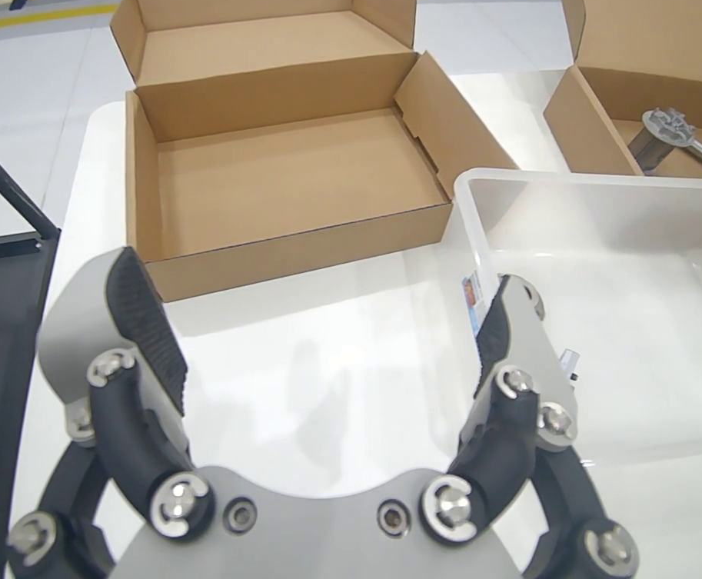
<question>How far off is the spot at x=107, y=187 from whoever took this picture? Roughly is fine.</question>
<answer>35 centimeters.</answer>
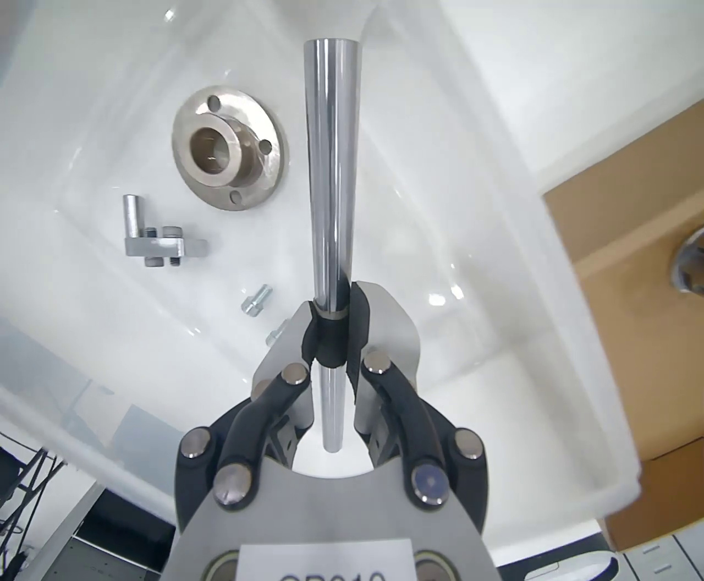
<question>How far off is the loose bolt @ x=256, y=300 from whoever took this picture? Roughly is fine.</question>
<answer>19 centimeters.</answer>
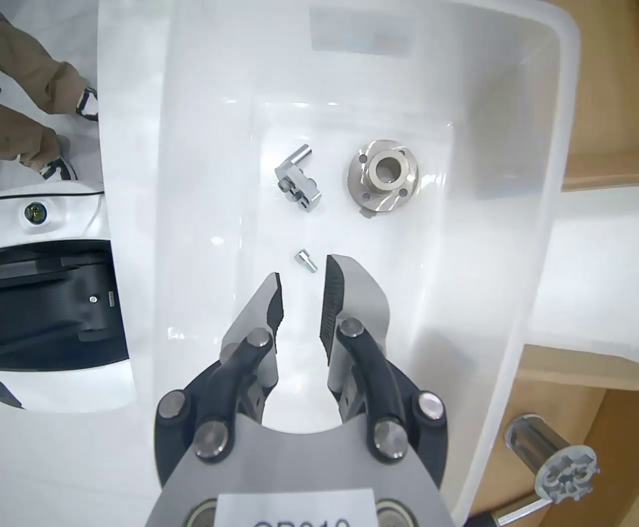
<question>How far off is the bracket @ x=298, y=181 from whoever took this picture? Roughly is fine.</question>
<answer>20 centimeters.</answer>
